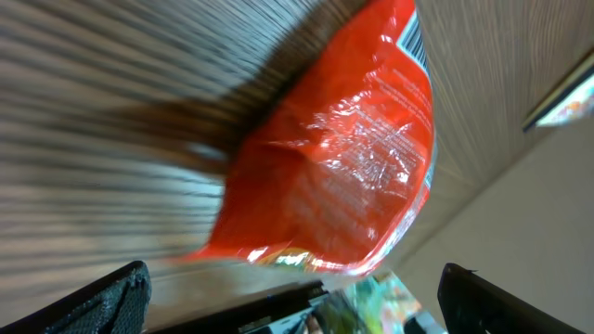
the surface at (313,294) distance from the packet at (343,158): 13.3 in.
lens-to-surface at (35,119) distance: 3.5 in.
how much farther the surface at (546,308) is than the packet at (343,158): 18.1 in.
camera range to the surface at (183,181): 5.5 in.
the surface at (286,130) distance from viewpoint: 4.6 in.
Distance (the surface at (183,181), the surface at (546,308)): 29.4 in.
